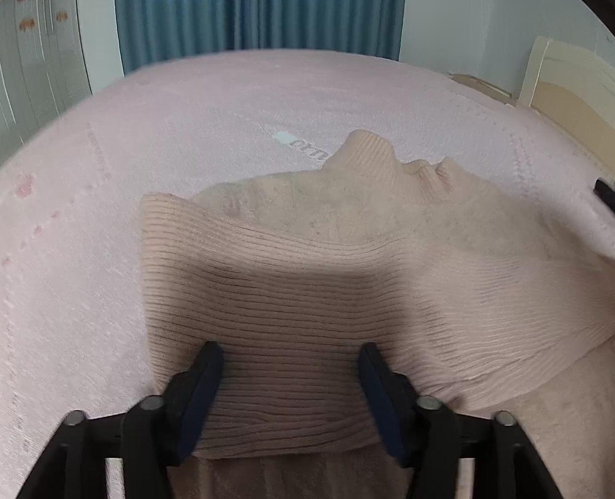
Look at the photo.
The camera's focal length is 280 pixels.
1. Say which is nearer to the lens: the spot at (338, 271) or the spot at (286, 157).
Between the spot at (338, 271) and the spot at (286, 157), the one that comes first in depth is the spot at (338, 271).
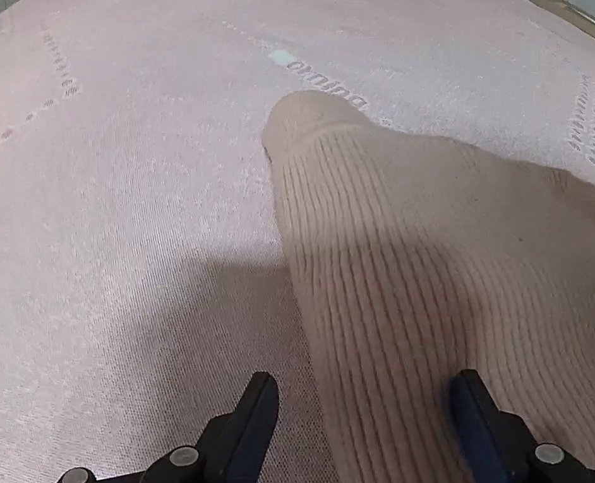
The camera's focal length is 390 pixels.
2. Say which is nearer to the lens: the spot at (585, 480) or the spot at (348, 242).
Between the spot at (585, 480) and the spot at (348, 242), the one that comes first in depth is the spot at (585, 480).
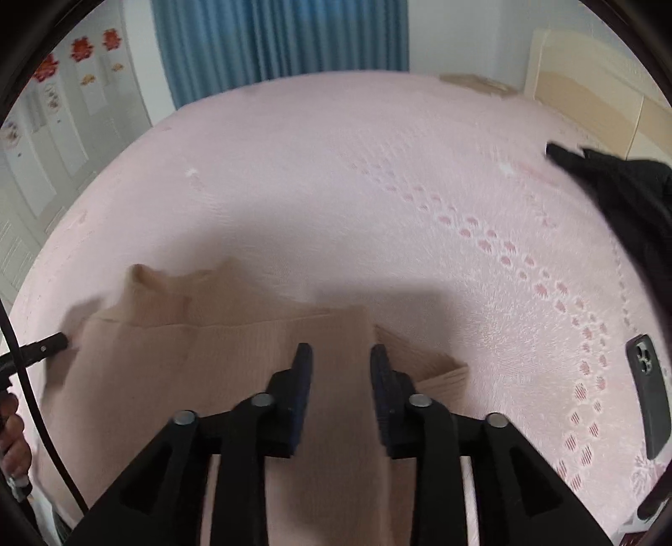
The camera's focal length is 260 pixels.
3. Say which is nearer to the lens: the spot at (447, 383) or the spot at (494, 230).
Between the spot at (447, 383) and the spot at (494, 230), the one that comes first in depth is the spot at (447, 383).
